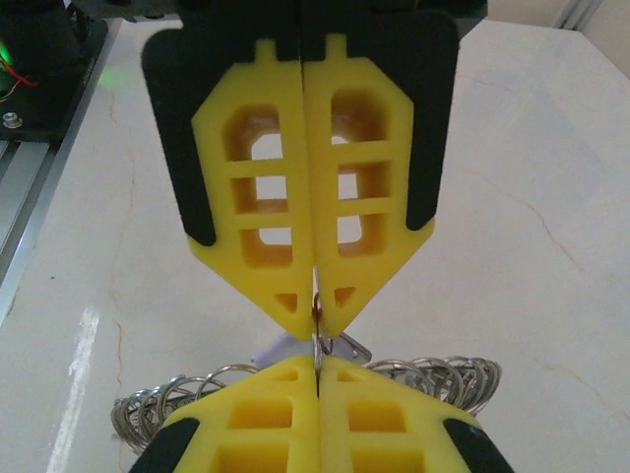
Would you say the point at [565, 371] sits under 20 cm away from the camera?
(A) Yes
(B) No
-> B
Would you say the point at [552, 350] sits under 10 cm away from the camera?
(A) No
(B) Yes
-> A
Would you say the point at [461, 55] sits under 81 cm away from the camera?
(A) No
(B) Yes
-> B
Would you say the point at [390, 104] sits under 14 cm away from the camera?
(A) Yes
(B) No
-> A
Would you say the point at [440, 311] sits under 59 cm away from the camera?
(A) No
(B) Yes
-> B
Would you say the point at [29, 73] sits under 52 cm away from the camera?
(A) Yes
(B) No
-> A
